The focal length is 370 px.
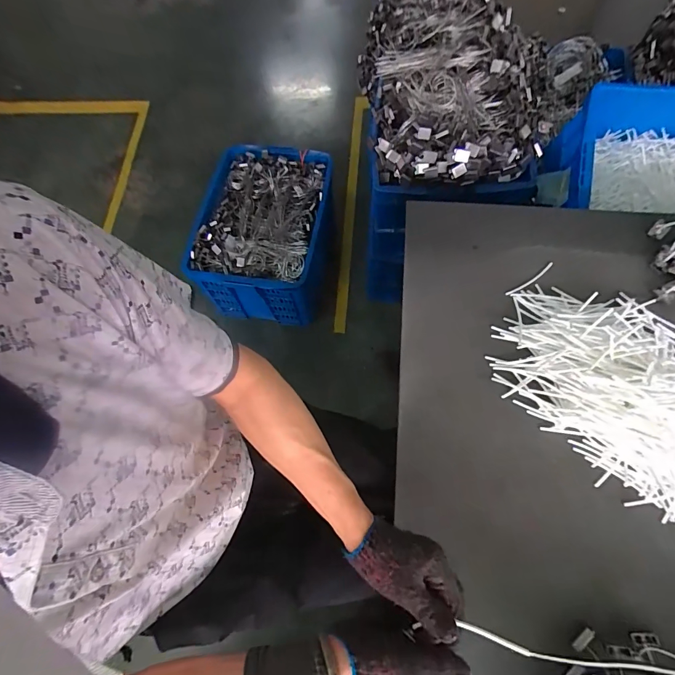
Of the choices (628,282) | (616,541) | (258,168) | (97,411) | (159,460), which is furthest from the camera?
(258,168)

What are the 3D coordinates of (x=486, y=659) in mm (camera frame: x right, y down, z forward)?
(199, 430, 495)

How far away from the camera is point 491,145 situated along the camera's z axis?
0.911 m

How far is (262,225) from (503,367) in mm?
1120

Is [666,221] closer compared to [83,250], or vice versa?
[83,250]

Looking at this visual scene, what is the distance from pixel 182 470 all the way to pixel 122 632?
0.183 meters

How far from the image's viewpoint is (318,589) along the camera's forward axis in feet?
1.774

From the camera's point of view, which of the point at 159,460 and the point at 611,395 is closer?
the point at 159,460

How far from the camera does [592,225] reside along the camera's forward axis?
2.502 ft

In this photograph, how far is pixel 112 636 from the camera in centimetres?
35.5

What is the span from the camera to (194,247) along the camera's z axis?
1.320 m

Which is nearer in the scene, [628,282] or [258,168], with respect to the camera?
[628,282]

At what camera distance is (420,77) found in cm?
96.9

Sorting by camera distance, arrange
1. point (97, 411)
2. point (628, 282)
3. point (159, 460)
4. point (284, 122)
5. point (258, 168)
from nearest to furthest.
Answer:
1. point (97, 411)
2. point (159, 460)
3. point (628, 282)
4. point (258, 168)
5. point (284, 122)

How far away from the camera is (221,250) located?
1.330 meters

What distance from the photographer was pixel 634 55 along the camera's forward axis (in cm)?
154.0

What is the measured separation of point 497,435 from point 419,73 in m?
0.916

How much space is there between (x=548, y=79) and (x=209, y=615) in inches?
75.45

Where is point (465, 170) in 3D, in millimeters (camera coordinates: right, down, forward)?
(316, -412, 918)

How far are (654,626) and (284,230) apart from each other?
1401 mm

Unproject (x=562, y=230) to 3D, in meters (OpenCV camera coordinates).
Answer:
(0.457, -0.218, 0.753)

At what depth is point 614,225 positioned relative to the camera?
761 mm

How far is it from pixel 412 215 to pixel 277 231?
31.14 inches
